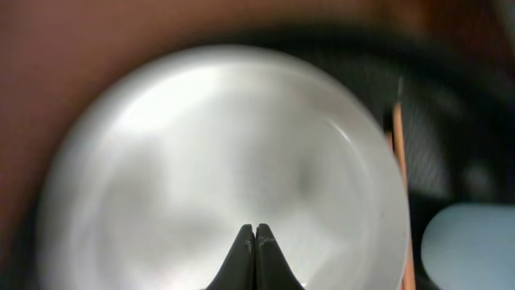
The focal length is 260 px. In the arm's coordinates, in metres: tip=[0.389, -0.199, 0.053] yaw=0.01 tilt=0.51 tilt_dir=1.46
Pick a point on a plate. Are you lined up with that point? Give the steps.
Plate: at (228, 140)
Where the gripper would land: (249, 206)
Error right in the image: about -0.013 m
Error up in the image: about 0.039 m
Image right, in the arm's axes = (cos(yaw), sin(yaw)) = (cos(0.01), sin(0.01)) = (1.000, 0.010)
Image up, in the arm's axes = (-sin(yaw), cos(yaw)) = (-0.010, 1.000)
Move = error right * image right + error up * image up = -0.013 * (1.000, 0.010) + 0.039 * (-0.010, 1.000) = (-0.013, 0.039) m
New position = tip + move = (0.389, -0.199) + (-0.013, 0.039) = (0.376, -0.160) m
Length of the move = sqrt((-0.013)^2 + 0.039^2) = 0.041 m
Lined up (within 0.02 m)? 0.041 >= 0.02, so no
